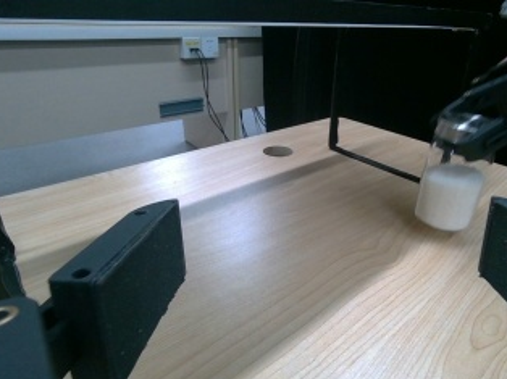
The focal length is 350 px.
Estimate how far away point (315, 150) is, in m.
0.78
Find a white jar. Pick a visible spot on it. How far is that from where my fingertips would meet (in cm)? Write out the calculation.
Where the fingertips would meet: pixel (325, 217), depth ≈ 11.4 cm
White jar: pixel (448, 194), depth ≈ 43.5 cm
Ahead = object depth - fingertip depth = 43.5 - 11.4 = 32.1 cm
Right of the fingertips ≈ 18.0 cm
Down from the fingertips ≈ -0.7 cm
Total distance = √(ahead² + right² + down²) = √(32.1² + 18.0² + (-0.7)²) = 36.8 cm
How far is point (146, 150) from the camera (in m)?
2.50
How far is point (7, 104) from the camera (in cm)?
138.8
